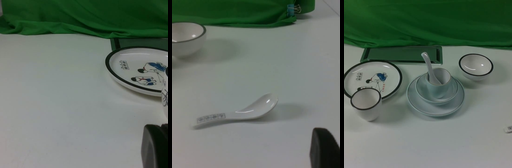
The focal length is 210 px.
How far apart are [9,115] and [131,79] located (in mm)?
240

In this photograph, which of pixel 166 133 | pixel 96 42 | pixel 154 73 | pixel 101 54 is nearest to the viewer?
pixel 166 133

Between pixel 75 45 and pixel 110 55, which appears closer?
pixel 110 55

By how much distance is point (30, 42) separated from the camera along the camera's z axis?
567 mm

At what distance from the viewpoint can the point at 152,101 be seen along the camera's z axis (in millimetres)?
376

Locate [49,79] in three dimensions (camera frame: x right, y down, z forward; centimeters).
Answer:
(-6.9, -0.9, 42.0)

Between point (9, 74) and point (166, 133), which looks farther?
point (9, 74)

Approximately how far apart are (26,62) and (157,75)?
0.285 meters

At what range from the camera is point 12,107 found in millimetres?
344

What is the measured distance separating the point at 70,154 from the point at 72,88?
0.490ft

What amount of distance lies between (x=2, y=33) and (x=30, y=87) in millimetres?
290

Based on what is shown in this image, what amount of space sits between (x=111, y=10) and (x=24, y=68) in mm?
307

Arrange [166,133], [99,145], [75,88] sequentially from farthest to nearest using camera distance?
[75,88] > [99,145] > [166,133]

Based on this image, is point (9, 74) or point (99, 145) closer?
point (99, 145)

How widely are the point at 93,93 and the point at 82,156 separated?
5.54 inches

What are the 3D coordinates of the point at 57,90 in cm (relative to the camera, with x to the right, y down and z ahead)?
(-4.9, 1.2, 38.9)

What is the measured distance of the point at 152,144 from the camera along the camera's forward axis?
0.097 m

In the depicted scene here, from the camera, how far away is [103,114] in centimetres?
34.2

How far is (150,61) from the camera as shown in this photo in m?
0.489

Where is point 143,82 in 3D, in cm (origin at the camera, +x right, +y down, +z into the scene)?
(11.6, -0.3, 41.6)

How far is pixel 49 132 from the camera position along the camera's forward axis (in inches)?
11.89

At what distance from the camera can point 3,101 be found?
35.5 centimetres

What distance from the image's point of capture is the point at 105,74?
0.446 meters
